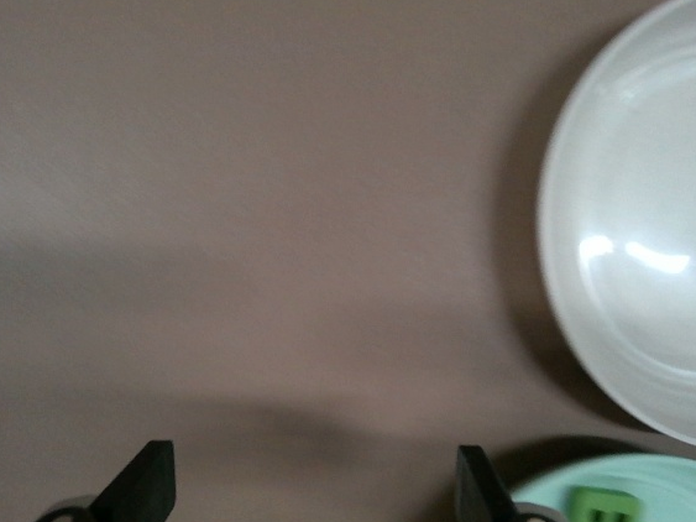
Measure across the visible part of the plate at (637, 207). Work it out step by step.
Actual span ≈ 17.5 cm
Edges: (637, 21), (637, 417)
Span in the image = 417 − 21 = 396 px
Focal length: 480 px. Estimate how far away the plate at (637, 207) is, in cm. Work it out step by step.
Distance from the camera = focal length × actual span ÷ span in the image = 480 × 17.5 ÷ 396 = 21.2 cm
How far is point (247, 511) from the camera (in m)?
0.22
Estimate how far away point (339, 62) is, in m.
0.21
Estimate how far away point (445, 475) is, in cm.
22.4
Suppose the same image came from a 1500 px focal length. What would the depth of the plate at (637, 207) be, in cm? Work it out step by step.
Distance from the camera = focal length × actual span ÷ span in the image = 1500 × 17.5 ÷ 396 = 66.3 cm
